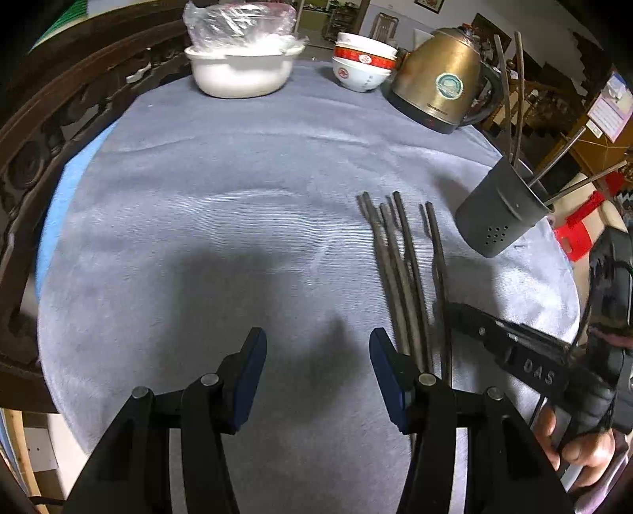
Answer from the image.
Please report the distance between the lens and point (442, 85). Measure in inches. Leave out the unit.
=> 11
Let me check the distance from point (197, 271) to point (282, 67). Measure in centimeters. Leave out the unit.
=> 31
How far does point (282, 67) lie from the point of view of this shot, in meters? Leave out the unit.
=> 0.26
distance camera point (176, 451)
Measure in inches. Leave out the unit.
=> 4
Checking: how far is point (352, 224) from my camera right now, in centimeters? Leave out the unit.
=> 20
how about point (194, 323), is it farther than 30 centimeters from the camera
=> No
